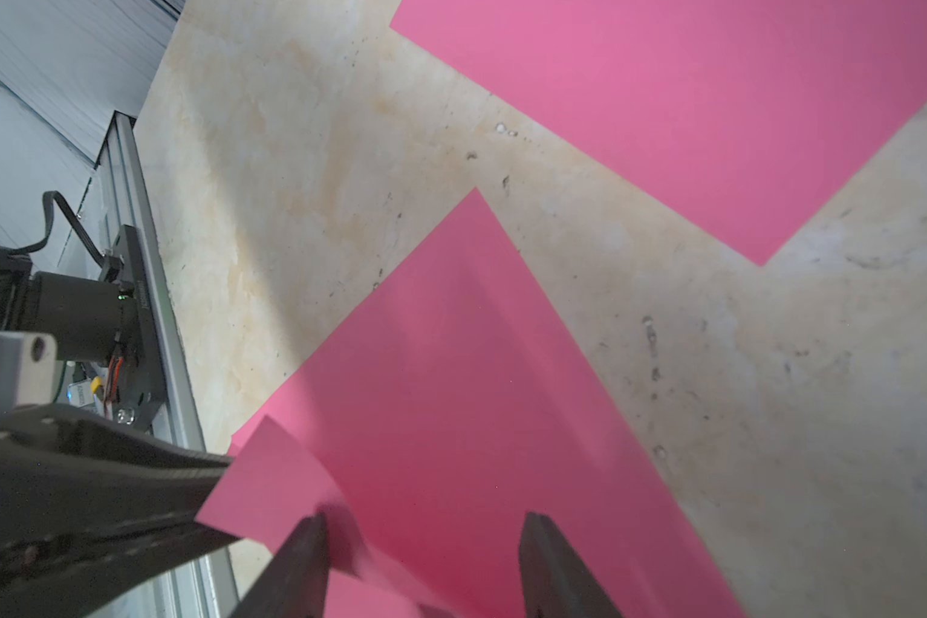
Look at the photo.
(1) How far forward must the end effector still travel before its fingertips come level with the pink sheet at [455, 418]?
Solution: approx. 1.8 inches
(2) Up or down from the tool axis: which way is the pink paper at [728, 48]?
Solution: up
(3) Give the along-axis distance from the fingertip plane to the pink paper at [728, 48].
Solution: approx. 2.4 inches
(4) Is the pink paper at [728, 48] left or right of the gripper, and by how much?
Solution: 3.1 inches right
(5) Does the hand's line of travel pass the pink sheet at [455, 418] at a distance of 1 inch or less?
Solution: yes
